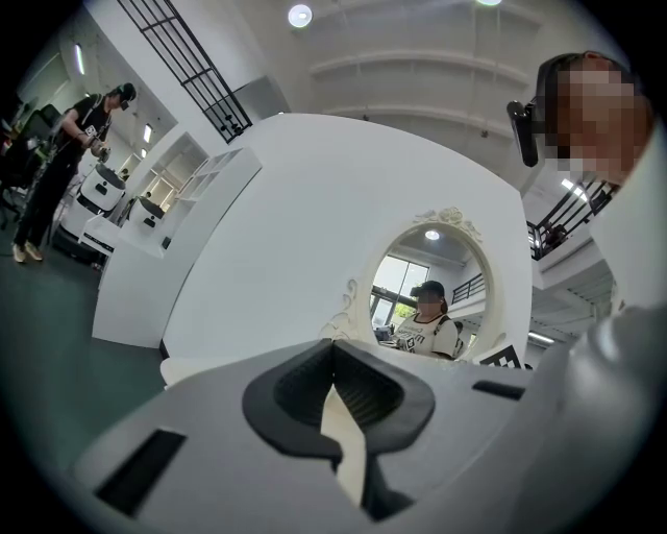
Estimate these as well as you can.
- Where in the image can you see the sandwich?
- No sandwich in view.
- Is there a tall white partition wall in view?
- Yes.
